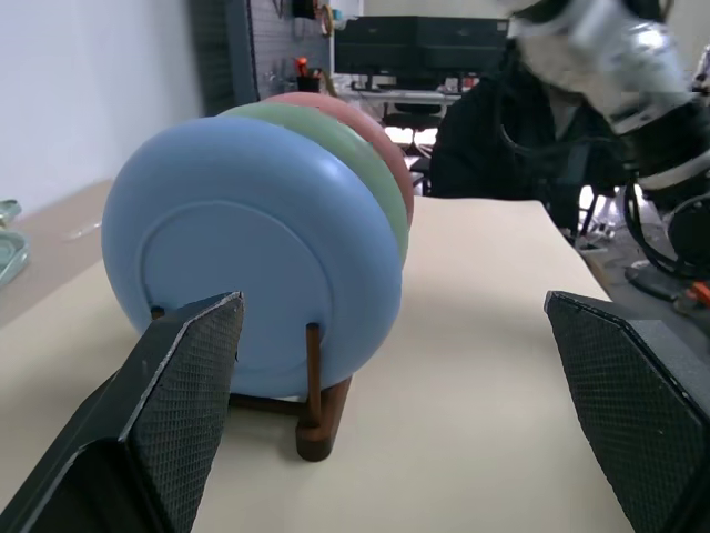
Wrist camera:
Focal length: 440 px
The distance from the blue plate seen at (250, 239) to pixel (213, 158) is four centimetres.
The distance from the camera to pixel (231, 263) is twenty-four centimetres.
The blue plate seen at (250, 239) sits twenty-three centimetres from the camera.
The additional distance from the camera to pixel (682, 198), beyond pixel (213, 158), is ten centimetres.
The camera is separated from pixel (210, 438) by eight centimetres.
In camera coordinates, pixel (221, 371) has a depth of nine centimetres.
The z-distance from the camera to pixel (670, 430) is six centimetres.
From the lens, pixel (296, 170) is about twenty-one centimetres away.
